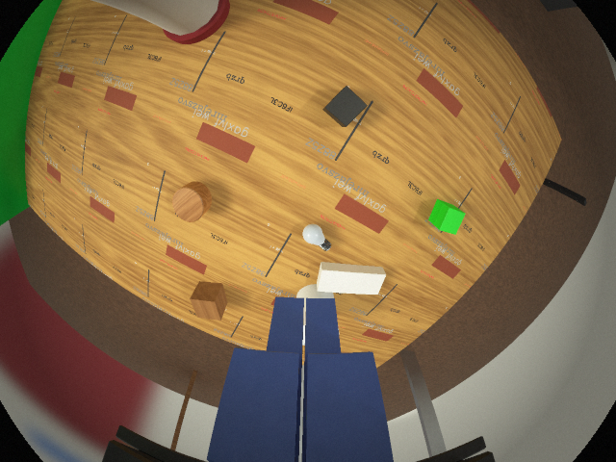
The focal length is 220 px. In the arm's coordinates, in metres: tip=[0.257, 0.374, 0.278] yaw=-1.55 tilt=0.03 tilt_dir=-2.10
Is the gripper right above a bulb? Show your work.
Bulb: at (316, 237)
Going straight down, the gripper lands at: (305, 195)
Offset right in the image ≈ 0.015 m
Offset up in the image ≈ -0.046 m
Image right, in the arm's axes = (cos(yaw), sin(yaw)) = (cos(-1.55), sin(-1.55)) = (0.021, -1.000)
Image up, in the arm's axes = (-sin(yaw), cos(yaw)) = (1.000, 0.021)
Move = offset right * image right + offset up * image up = 0.015 * (0.021, -1.000) + (-0.046) * (1.000, 0.021) = (-0.046, -0.016) m
New position = tip + move = (0.257, 0.374) + (-0.046, -0.016) = (0.211, 0.358) m
Length of the move = sqrt((-0.046)^2 + (-0.016)^2) = 0.049 m
Lined up (within 0.02 m)? 0.049 >= 0.02, so no
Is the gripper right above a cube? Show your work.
Cube: at (447, 217)
Going straight down, the gripper lands at: (305, 195)
Offset right in the image ≈ 0.191 m
Offset up in the image ≈ -0.007 m
Image right, in the arm's axes = (cos(yaw), sin(yaw)) = (cos(-1.55), sin(-1.55)) = (0.021, -1.000)
Image up, in the arm's axes = (-sin(yaw), cos(yaw)) = (1.000, 0.021)
Move = offset right * image right + offset up * image up = 0.191 * (0.021, -1.000) + (-0.007) * (1.000, 0.021) = (-0.003, -0.191) m
New position = tip + move = (0.257, 0.374) + (-0.003, -0.191) = (0.254, 0.183) m
Length of the move = sqrt((-0.003)^2 + (-0.191)^2) = 0.191 m
Lined up (within 0.02 m)? 0.191 >= 0.02, so no
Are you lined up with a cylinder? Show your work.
Cylinder: at (192, 201)
Going straight down, the gripper lands at: (305, 195)
Offset right in the image ≈ -0.141 m
Offset up in the image ≈ 0.003 m
Image right, in the arm's axes = (cos(yaw), sin(yaw)) = (cos(-1.55), sin(-1.55)) = (0.021, -1.000)
Image up, in the arm's axes = (-sin(yaw), cos(yaw)) = (1.000, 0.021)
Move = offset right * image right + offset up * image up = -0.141 * (0.021, -1.000) + 0.003 * (1.000, 0.021) = (0.000, 0.141) m
New position = tip + move = (0.257, 0.374) + (0.000, 0.141) = (0.257, 0.515) m
Length of the move = sqrt(0.000^2 + 0.141^2) = 0.141 m
Lined up (within 0.02 m)? 0.141 >= 0.02, so no
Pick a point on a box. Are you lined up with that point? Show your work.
Box: at (349, 278)
Going straight down, the gripper lands at: (305, 195)
Offset right in the image ≈ 0.069 m
Offset up in the image ≈ -0.116 m
Image right, in the arm's axes = (cos(yaw), sin(yaw)) = (cos(-1.55), sin(-1.55)) = (0.021, -1.000)
Image up, in the arm's axes = (-sin(yaw), cos(yaw)) = (1.000, 0.021)
Move = offset right * image right + offset up * image up = 0.069 * (0.021, -1.000) + (-0.116) * (1.000, 0.021) = (-0.115, -0.071) m
New position = tip + move = (0.257, 0.374) + (-0.115, -0.071) = (0.142, 0.303) m
Length of the move = sqrt((-0.115)^2 + (-0.071)^2) = 0.135 m
Lined up (within 0.02 m)? 0.135 >= 0.02, so no
